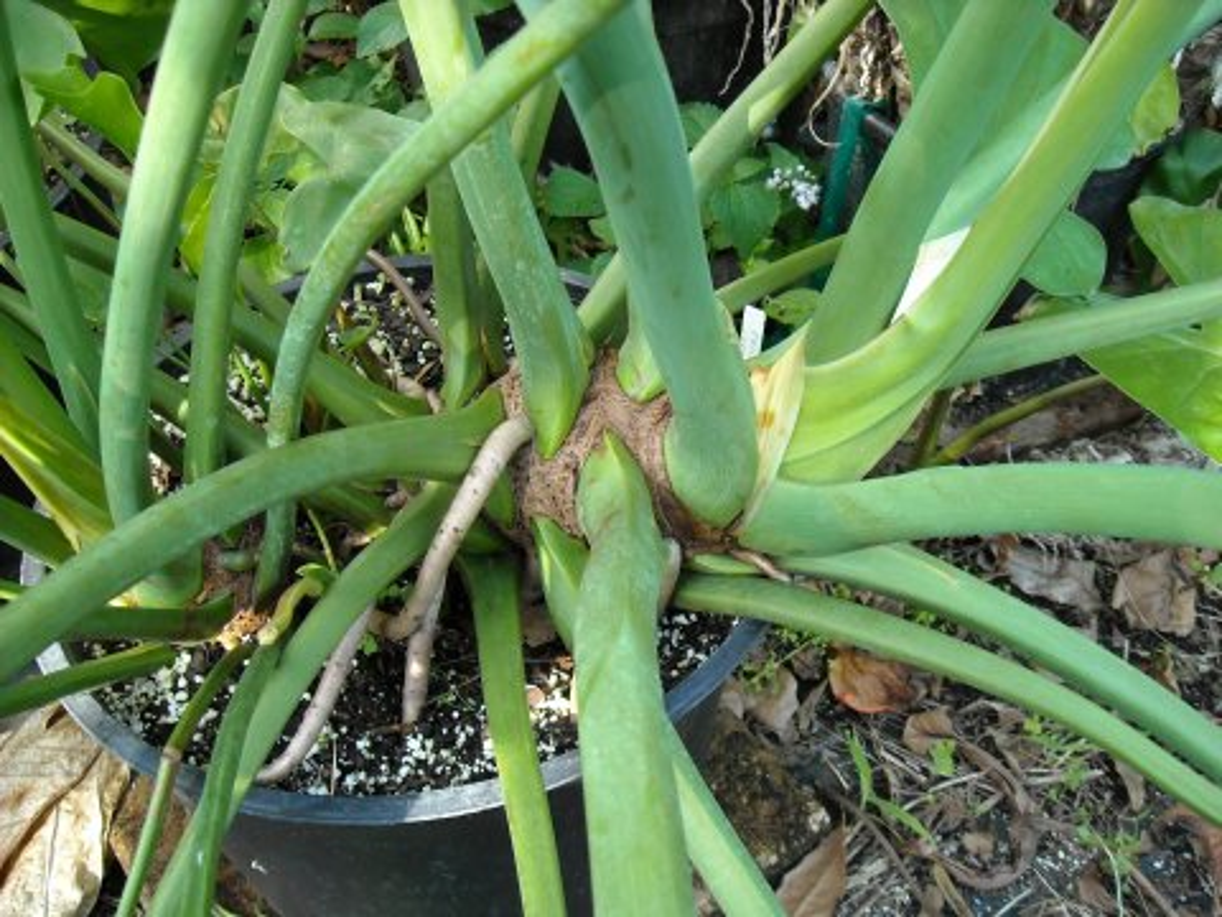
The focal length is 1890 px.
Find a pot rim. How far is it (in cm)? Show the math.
Location: (408, 801)
Edge pixels: (103, 745), (759, 638)
Apparent size = sqrt((759 - 103)^2 + (745 - 638)^2) = 665 px
Actual size ≈ 33.0 cm
Distance from the camera = focal length * actual size / apparent size = 1890 * 33.0 / 665 = 93.8 cm
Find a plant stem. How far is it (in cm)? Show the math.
Location: (327, 635)
Edge pixels: (164, 880), (434, 487)
Apparent size = sqrt((434 - 164)^2 + (880 - 487)^2) = 477 px
Actual size ≈ 22.3 cm
Distance from the camera = focal length * actual size / apparent size = 1890 * 22.3 / 477 = 88.4 cm
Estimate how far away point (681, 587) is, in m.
0.93
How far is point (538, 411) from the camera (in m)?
0.91
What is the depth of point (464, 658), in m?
1.03
